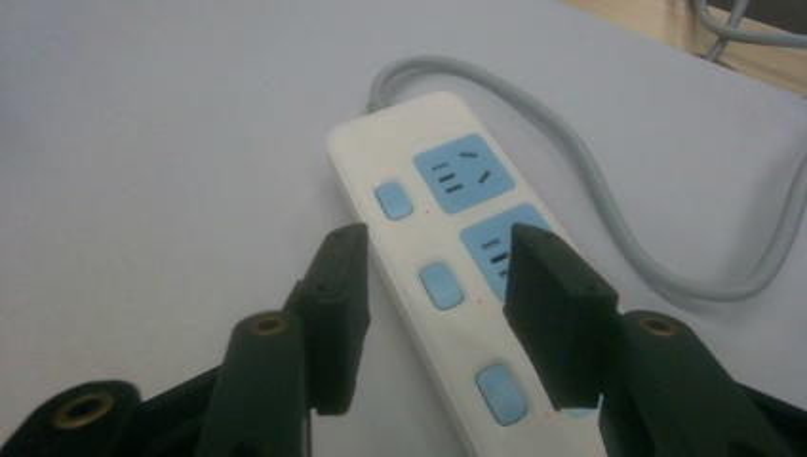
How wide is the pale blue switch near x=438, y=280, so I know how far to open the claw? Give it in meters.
0.012
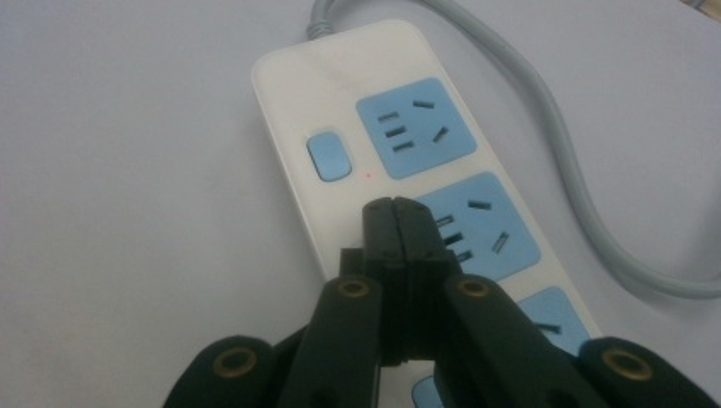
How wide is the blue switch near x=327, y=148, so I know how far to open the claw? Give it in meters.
0.011
